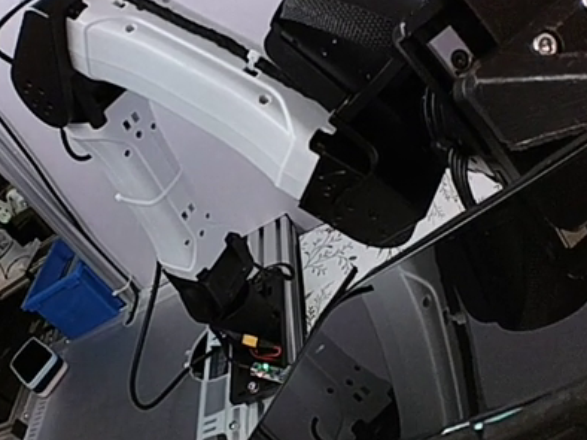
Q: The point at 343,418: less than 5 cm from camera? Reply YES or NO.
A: NO
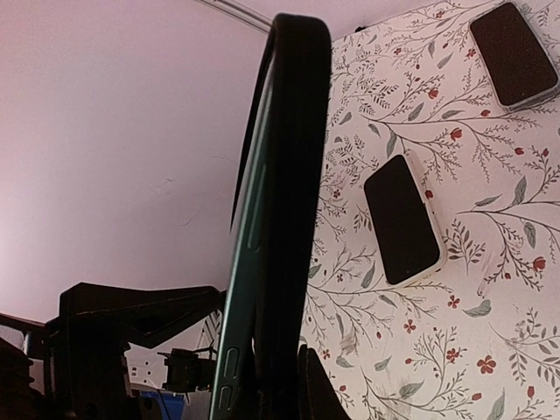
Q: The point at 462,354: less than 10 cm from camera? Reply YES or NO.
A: NO
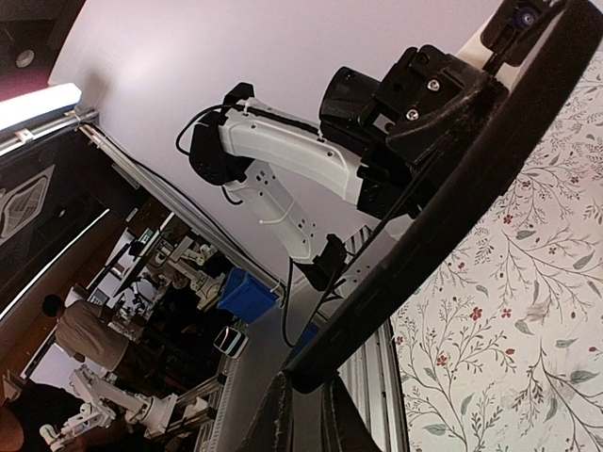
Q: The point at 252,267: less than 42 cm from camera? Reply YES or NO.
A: NO
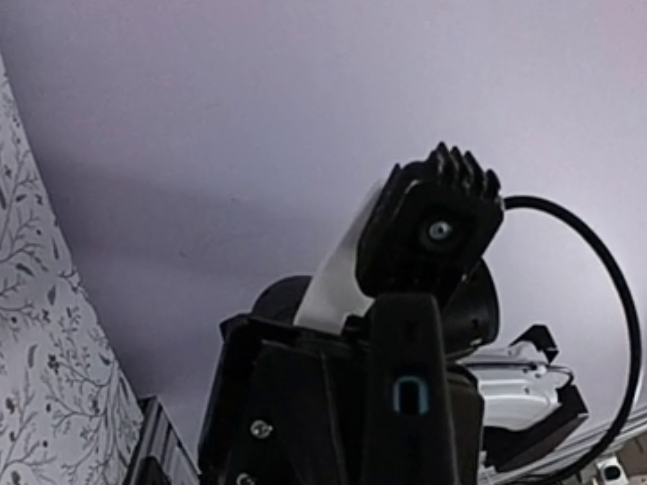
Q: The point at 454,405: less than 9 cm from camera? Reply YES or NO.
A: NO
